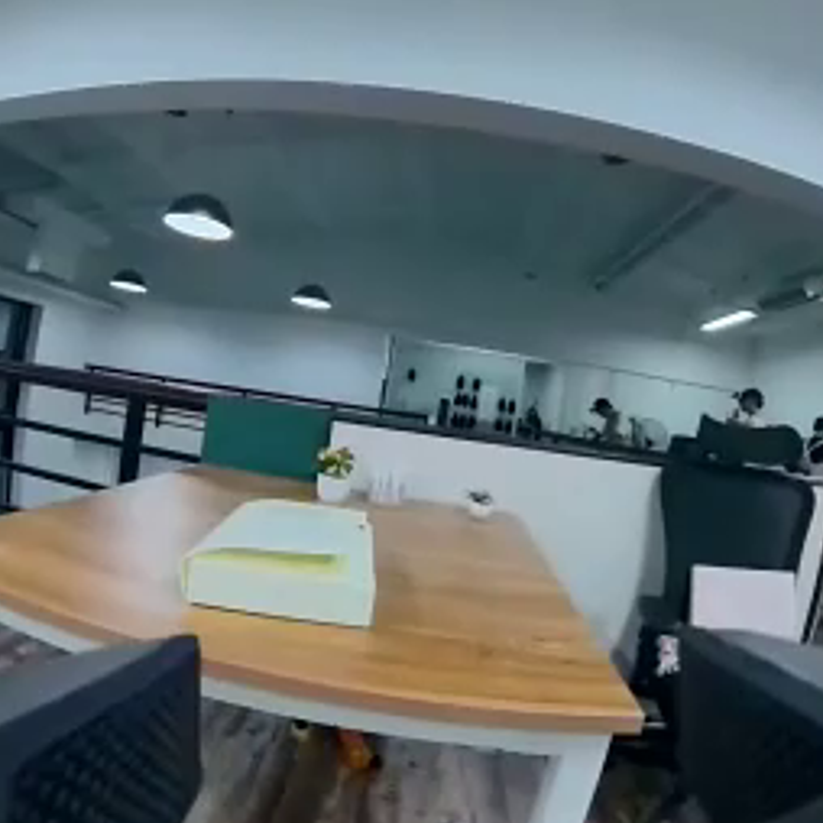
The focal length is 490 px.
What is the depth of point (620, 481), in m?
1.465
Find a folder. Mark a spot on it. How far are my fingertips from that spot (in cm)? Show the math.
Where the fingertips would meet: at (485, 628), depth ~ 11.0 cm
Folder: at (283, 562), depth ~ 57.6 cm
Forward = object depth - fingertip depth = 57.6 - 11.0 = 46.6 cm
Right of the fingertips ~ -21.8 cm
Down from the fingertips ~ 14.5 cm
Distance = sqrt(forward**2 + right**2 + down**2) = sqrt(46.6**2 + (-21.8)**2 + 14.5**2) = 53.5 cm
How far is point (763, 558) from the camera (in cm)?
132.6
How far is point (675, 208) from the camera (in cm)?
430.9
